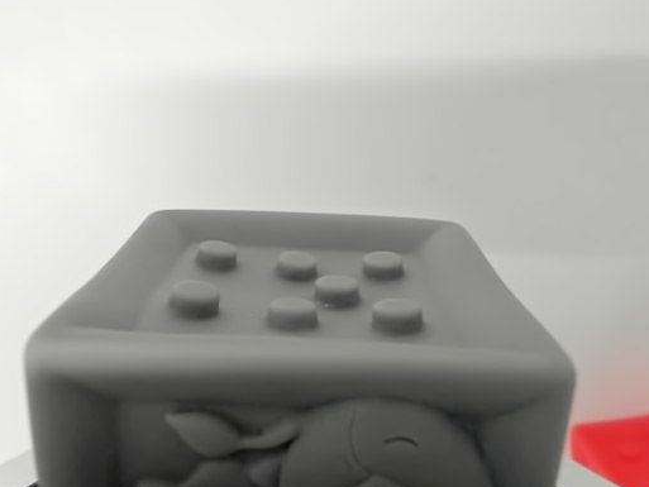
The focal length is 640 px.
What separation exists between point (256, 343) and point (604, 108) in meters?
0.18

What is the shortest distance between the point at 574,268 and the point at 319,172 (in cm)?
9.6

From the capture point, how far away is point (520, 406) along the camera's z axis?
7.1 centimetres

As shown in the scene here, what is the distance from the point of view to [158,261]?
0.300 feet

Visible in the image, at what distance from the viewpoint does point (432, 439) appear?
0.07 m

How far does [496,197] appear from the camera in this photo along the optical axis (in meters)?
0.22

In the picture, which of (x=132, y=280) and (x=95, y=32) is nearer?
(x=132, y=280)

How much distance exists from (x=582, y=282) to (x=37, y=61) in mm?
198

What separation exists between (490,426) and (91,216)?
7.06 inches

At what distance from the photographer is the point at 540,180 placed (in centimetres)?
21.8

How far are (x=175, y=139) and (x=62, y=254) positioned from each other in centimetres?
5.8

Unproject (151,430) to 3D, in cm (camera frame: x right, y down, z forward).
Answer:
(-1.9, 2.0, 7.0)

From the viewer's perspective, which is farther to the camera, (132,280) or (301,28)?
(301,28)

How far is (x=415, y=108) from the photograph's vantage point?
210 millimetres

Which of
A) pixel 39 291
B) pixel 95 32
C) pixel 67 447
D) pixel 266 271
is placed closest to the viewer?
pixel 67 447

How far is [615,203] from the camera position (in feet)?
0.72

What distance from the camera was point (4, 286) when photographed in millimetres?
225

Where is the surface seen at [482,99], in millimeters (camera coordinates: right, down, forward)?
(51, -47, 210)

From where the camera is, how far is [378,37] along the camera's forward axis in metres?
0.20

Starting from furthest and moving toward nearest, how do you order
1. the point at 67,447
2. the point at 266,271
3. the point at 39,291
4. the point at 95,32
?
the point at 39,291
the point at 95,32
the point at 266,271
the point at 67,447

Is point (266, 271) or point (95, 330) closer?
point (95, 330)

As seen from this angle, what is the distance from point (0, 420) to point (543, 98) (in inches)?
8.90

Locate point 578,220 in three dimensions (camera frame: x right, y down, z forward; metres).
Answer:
(0.087, -0.008, 0.222)
